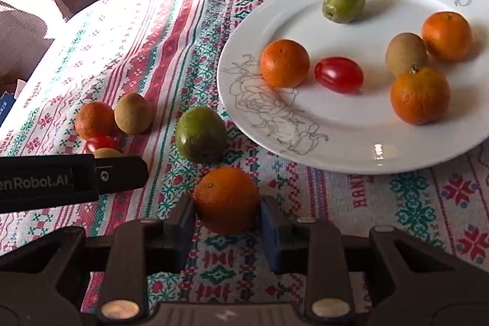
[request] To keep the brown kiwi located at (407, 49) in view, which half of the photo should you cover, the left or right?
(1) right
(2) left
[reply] 2
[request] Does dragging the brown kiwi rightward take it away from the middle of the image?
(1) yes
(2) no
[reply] 1
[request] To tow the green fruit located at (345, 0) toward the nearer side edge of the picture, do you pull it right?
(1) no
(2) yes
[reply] 2
